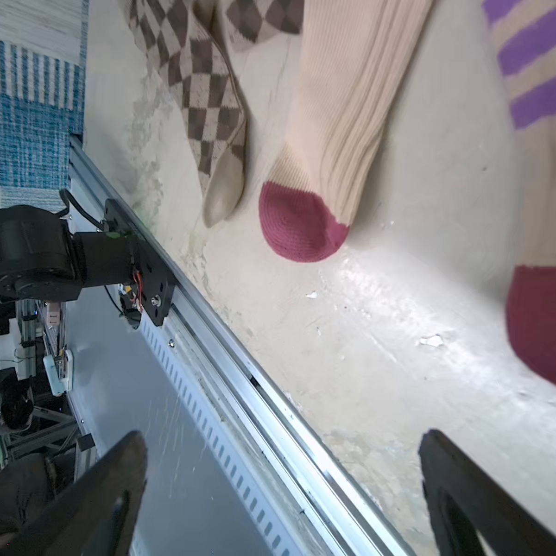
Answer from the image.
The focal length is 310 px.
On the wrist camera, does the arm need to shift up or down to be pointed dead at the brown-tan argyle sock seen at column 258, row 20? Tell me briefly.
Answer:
Up, in the image.
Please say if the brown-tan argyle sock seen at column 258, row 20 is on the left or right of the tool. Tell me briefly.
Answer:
Pretty sure it's left.
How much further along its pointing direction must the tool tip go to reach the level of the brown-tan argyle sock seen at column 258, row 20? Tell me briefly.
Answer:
That'd be 186 millimeters.
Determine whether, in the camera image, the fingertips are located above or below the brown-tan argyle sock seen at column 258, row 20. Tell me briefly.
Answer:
In the camera image, the fingertips are below the brown-tan argyle sock seen at column 258, row 20.
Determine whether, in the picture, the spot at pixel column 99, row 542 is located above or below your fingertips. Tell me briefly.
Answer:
The spot at pixel column 99, row 542 appears below the fingertips in the picture.
